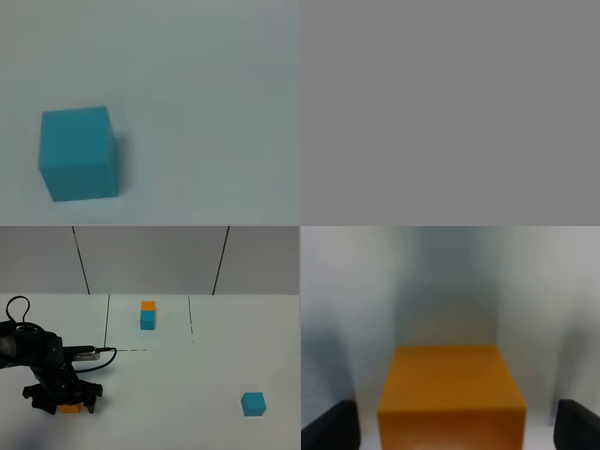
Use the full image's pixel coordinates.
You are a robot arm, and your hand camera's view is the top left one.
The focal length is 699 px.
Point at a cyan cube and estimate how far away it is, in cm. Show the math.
Pixel: (78, 152)
Endpoints: (74, 109), (81, 200)
Size in pixels = sqrt((81 - 74)^2 + (200 - 109)^2) = 91 px
True size ≈ 5.4 cm
Distance = focal length * true size / size in pixels = 699 * 5.4 / 91 = 41.5 cm
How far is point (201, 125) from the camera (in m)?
0.440
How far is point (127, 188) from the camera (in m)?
0.416
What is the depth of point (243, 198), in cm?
40.5
